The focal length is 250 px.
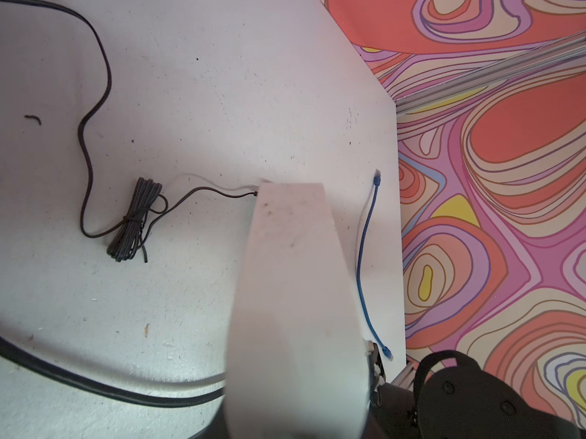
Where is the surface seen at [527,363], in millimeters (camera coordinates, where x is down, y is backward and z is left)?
(302, -561, -525)

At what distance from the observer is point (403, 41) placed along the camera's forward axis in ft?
1.908

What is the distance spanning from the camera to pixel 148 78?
0.690ft

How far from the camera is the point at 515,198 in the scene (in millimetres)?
604

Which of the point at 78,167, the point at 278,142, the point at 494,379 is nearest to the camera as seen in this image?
the point at 494,379

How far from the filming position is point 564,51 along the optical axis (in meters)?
0.565

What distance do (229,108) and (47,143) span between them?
16.2 cm

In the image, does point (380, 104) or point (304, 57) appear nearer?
point (304, 57)

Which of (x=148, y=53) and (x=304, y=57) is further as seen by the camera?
(x=304, y=57)

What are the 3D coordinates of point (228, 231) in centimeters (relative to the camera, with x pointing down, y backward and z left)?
(1.2, -26.3, 6.9)

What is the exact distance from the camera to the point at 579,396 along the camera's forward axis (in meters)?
0.509

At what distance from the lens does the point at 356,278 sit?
48.0 centimetres

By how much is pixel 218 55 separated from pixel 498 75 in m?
0.751

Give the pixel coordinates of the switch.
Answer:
[294,304]

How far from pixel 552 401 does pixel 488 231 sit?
0.351m

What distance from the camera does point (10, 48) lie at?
0.149 metres

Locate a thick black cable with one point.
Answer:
[164,401]

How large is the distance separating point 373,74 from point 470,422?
2.215ft

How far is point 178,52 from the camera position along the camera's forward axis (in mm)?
232
